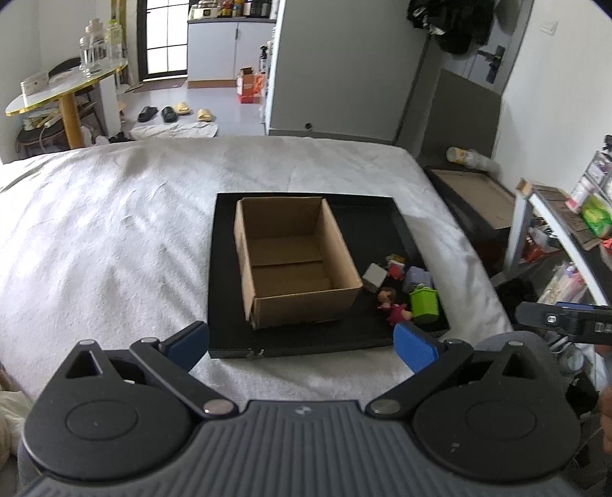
Is it the case that the lilac block at (419, 276) is closer to the camera than the black tray at (375, 222)?
1. Yes
2. No
1.
Is it the case that the floor at (220, 105) is closer to the camera than the white bed at (115, 229)?
1. No
2. Yes
1.
Is it the case that the grey block at (375, 276) is closer to the camera than the surface at (415, 71)?
1. No
2. Yes
2.
Is it the case that the surface at (507, 58) is closer to the camera than the green bin at (424, 305)?
1. Yes
2. No
2.
